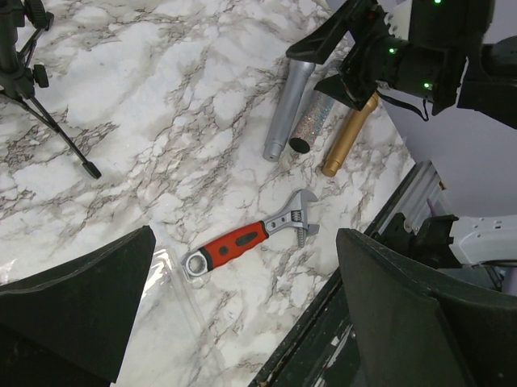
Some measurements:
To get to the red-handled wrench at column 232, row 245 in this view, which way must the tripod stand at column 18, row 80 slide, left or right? right
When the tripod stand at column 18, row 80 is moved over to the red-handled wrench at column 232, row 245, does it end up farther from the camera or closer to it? farther
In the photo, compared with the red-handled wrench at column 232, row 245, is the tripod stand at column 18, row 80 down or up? up
